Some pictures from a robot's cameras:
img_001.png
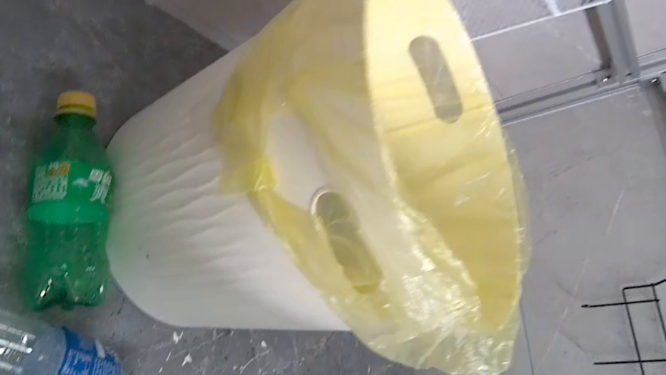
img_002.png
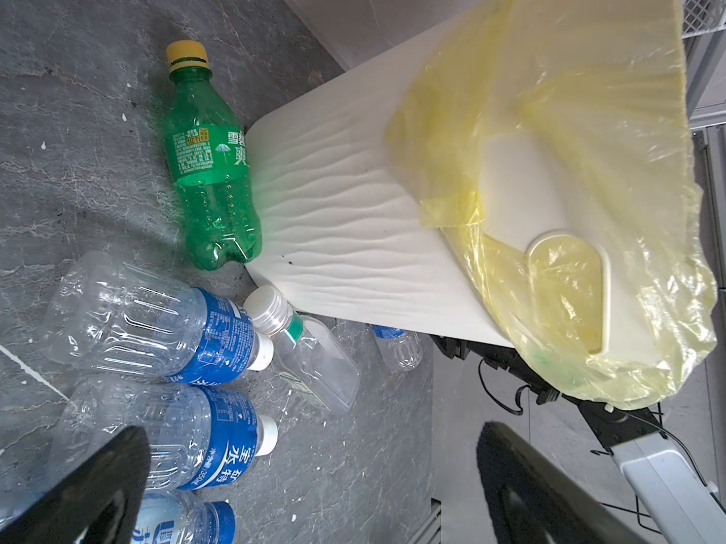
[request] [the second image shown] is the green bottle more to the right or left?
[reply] left
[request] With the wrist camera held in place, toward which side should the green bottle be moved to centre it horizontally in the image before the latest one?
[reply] right
